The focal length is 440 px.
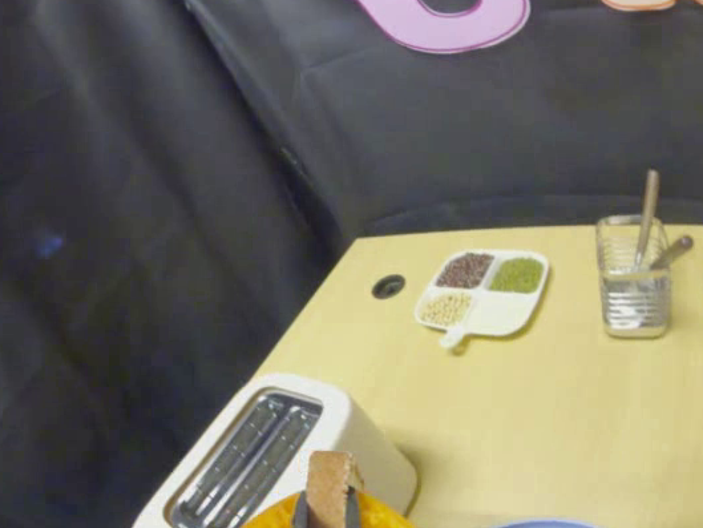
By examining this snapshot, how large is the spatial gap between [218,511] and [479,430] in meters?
0.267

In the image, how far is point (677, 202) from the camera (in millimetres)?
562

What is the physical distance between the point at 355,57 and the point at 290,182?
0.362 meters

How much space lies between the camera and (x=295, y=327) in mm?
705

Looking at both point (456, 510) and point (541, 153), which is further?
point (541, 153)

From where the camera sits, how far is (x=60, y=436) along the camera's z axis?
0.555m

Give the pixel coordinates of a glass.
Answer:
(633,278)

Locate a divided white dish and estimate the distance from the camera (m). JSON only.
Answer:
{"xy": [484, 293], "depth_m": 0.542}

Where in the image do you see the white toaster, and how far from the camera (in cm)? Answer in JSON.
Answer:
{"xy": [269, 474], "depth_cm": 24.8}

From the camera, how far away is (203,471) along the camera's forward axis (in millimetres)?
271

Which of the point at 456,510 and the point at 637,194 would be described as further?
the point at 637,194

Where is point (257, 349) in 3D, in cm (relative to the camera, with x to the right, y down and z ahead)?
(-19.5, 19.8, 86.9)

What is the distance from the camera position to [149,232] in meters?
0.741

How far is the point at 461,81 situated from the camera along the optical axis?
64.6 cm

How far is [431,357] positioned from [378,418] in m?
0.109

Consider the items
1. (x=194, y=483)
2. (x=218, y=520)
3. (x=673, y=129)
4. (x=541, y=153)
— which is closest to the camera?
(x=218, y=520)

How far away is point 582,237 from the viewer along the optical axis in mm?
569

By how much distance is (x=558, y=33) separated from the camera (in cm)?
48.6

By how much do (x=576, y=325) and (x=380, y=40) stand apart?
0.588 metres

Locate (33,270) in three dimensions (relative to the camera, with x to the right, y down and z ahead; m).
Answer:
(-0.519, -0.011, 0.582)
